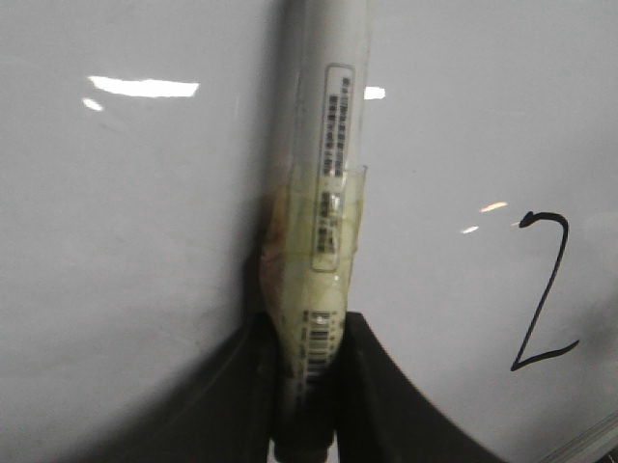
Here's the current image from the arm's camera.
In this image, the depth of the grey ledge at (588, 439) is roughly 10.2 in.
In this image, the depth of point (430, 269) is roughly 5.9 in.
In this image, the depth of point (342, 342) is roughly 3.8 in.
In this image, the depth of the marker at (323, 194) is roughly 3.7 in.
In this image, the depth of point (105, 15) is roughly 3.3 in.
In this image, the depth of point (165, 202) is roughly 3.8 in.
